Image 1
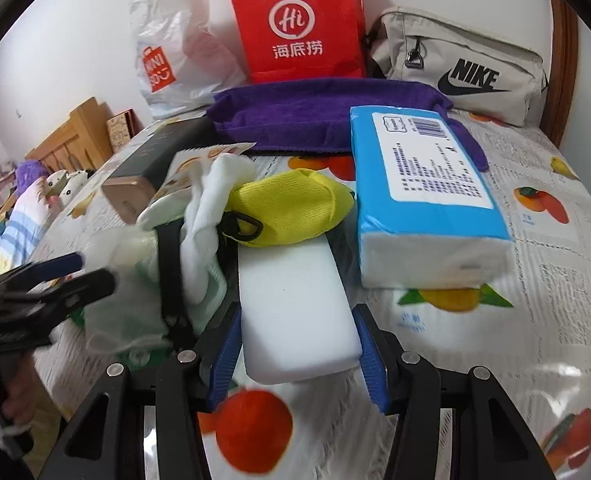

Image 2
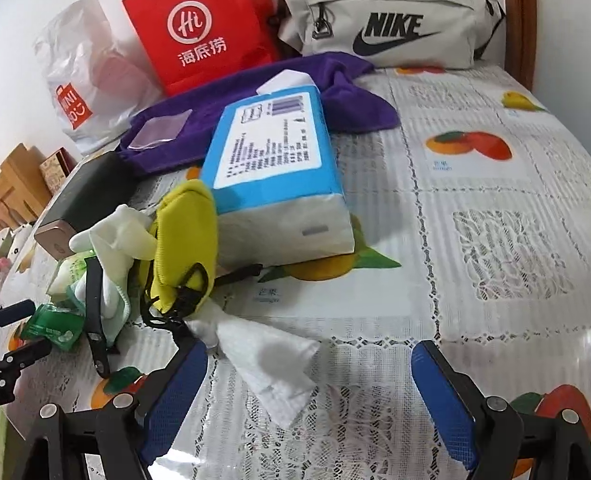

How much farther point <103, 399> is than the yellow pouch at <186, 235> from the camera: 23 mm.
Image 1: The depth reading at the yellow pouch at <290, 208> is 122 mm.
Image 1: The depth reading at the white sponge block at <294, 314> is 107 mm.
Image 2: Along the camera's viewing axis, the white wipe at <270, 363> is 131 mm out.
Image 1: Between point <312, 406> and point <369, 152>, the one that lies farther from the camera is point <369, 152>.
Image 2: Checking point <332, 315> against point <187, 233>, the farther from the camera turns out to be point <332, 315>.
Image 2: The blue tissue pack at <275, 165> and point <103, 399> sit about 202 mm from each other.
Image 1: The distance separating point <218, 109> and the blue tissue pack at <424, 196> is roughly 353 mm.
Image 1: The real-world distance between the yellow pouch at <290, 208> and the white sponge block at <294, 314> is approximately 50 mm.
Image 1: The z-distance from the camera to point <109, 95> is 632 mm.
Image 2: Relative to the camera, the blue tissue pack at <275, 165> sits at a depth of 162 mm.
